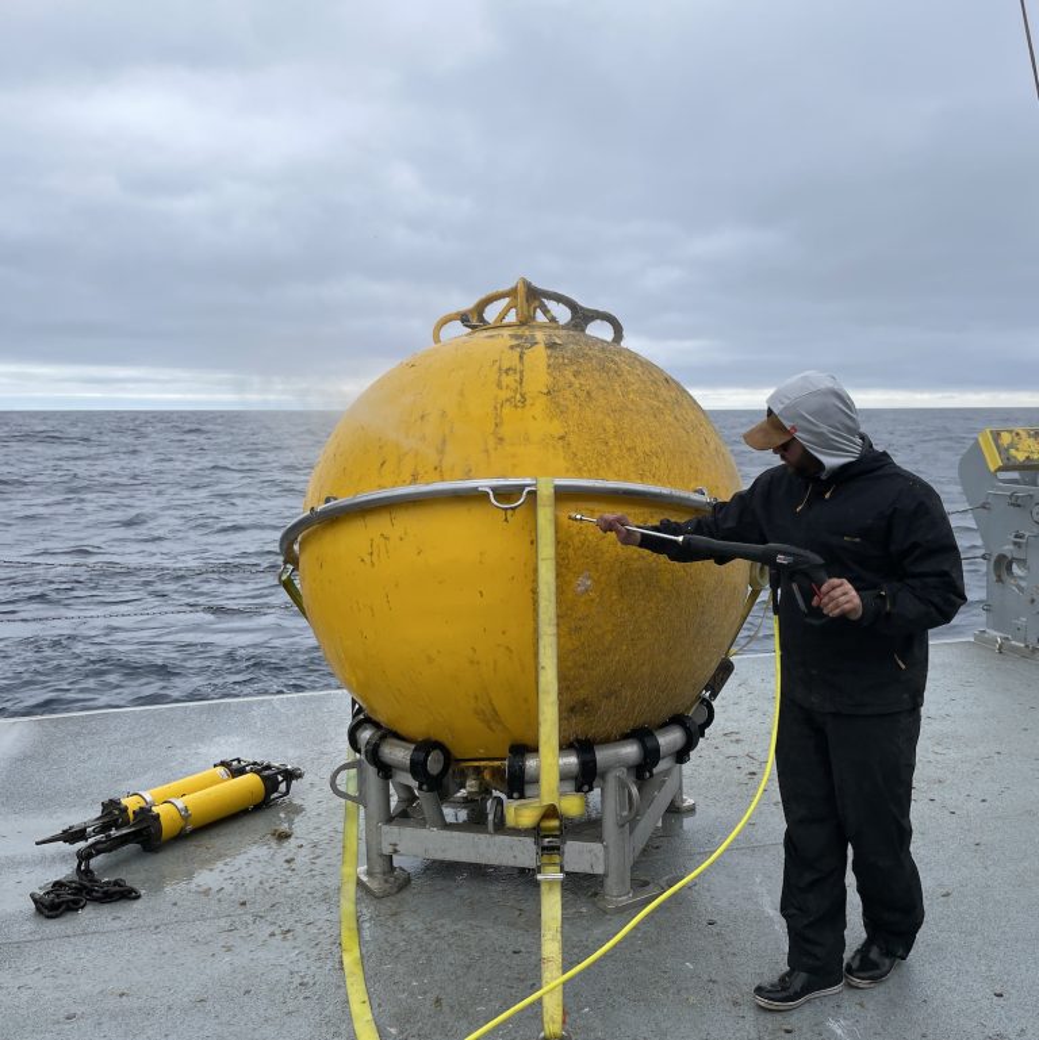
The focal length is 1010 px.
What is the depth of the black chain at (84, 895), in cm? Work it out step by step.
Edge pixels: (34, 910), (136, 887)
Real size ≈ 34.8 cm
Size in pixels = sqrt((136 - 34)^2 + (910 - 887)^2) = 105 px
Depth = focal length * real size / size in pixels = 1010 * 34.8 / 105 = 334.7 cm
